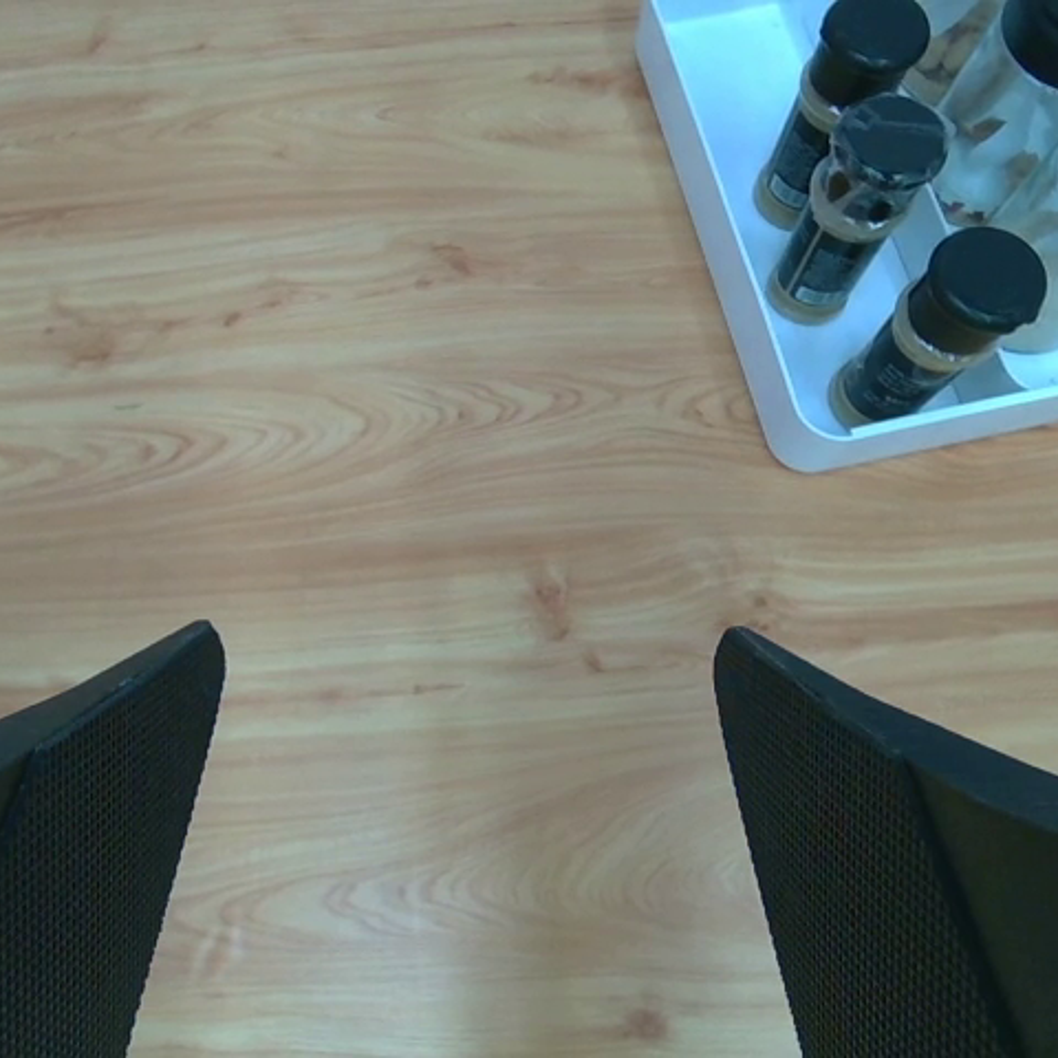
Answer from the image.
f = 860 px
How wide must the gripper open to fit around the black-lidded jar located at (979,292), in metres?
roughly 0.04 metres
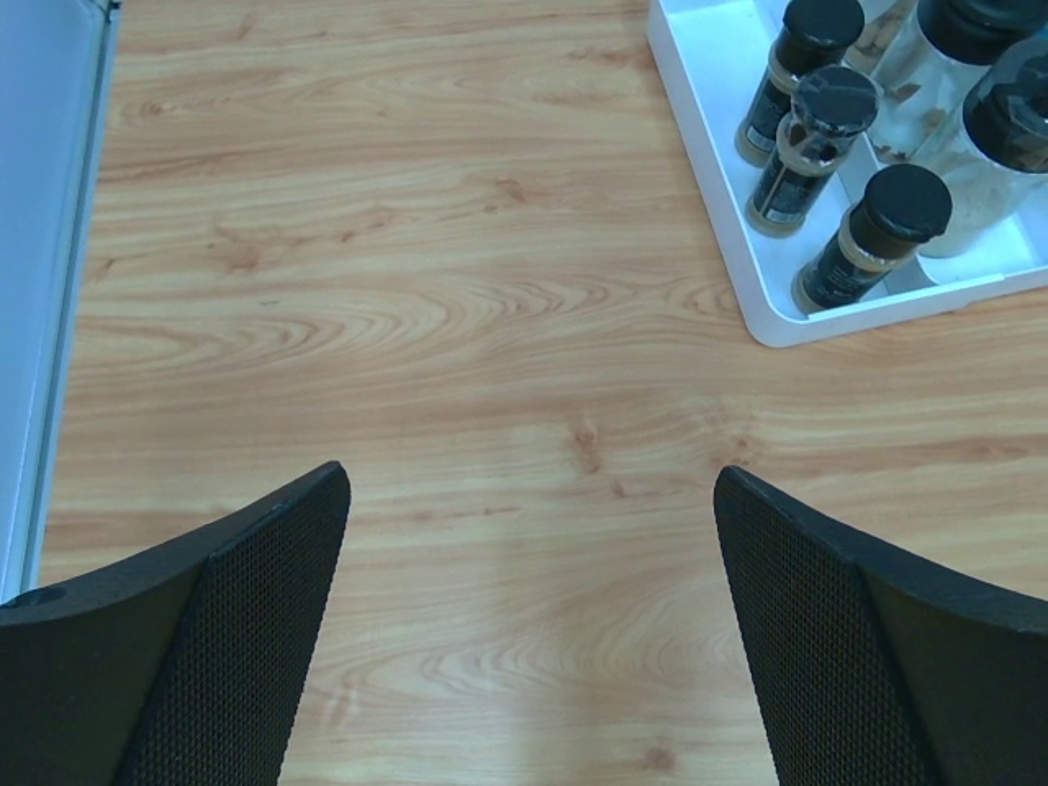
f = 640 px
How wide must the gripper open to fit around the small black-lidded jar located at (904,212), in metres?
roughly 0.04 metres
